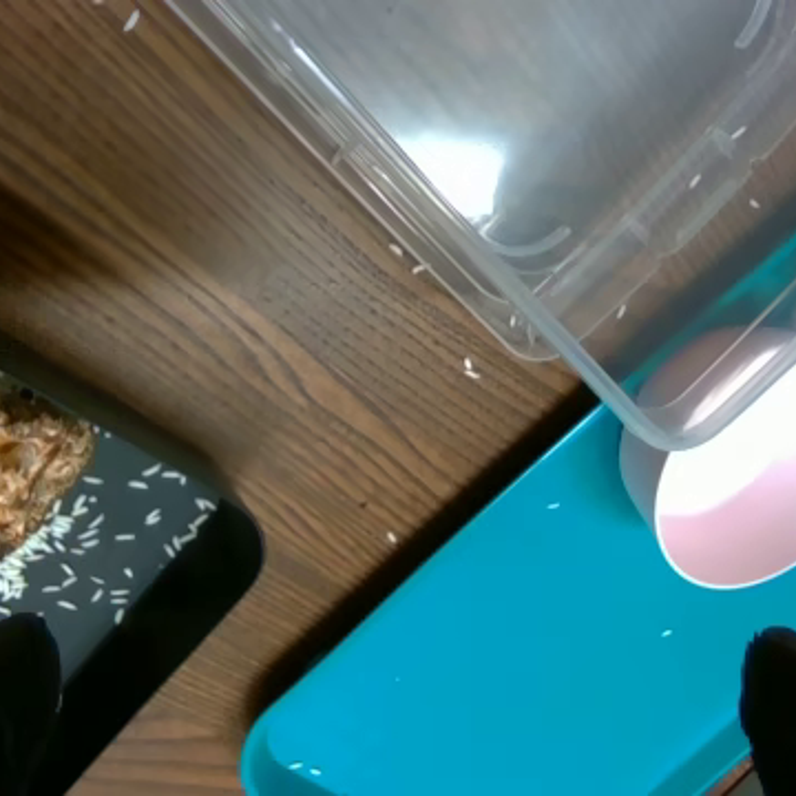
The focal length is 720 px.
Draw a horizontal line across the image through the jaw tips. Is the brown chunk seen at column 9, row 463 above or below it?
In the image, the brown chunk seen at column 9, row 463 is above the jaw tips.
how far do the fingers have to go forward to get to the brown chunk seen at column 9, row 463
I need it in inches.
That'd be 4.6 inches.
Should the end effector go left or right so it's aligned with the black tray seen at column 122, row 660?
Left, that's it.
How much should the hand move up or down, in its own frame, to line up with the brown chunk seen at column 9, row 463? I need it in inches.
Go 1.6 inches down.
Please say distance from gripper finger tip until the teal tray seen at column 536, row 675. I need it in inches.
Around 12.2 inches, I'd say.
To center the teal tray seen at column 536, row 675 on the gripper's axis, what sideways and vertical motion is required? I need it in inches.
Move 2.8 inches right and 8.8 inches down.
